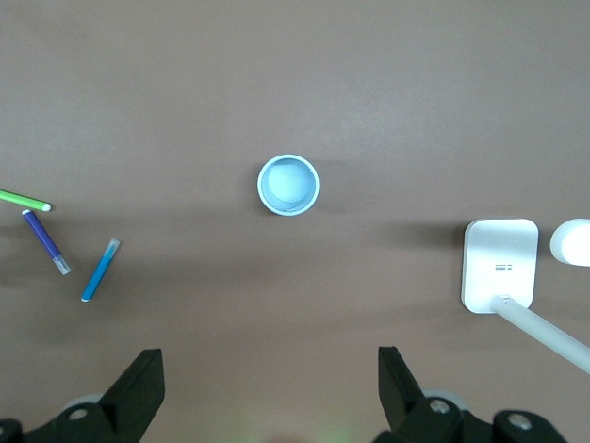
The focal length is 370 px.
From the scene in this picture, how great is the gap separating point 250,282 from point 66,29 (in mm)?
525

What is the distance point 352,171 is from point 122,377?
540 millimetres

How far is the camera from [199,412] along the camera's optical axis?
0.708 metres

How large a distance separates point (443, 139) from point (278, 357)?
0.489m

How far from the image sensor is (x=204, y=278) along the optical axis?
2.172 ft

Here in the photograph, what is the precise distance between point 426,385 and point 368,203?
1.205 feet

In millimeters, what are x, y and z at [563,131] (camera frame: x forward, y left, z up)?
(600, -446, 150)

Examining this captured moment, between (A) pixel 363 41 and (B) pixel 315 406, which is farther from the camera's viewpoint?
(B) pixel 315 406

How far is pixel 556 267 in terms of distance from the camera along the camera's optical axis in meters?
0.637

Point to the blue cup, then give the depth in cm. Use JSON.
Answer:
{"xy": [288, 185], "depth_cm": 62.1}

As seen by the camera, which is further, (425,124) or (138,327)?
(138,327)

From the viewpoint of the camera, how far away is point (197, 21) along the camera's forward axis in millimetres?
589

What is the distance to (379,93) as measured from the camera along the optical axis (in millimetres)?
599

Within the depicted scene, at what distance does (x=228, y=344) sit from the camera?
0.682 m

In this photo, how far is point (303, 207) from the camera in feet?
1.769

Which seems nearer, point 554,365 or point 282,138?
point 282,138

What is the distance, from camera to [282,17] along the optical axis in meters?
0.584

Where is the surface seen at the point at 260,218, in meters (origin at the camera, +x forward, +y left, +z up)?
(0.641, 0.060, 0.006)

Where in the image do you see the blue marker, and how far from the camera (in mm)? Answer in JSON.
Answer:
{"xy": [100, 269], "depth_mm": 655}
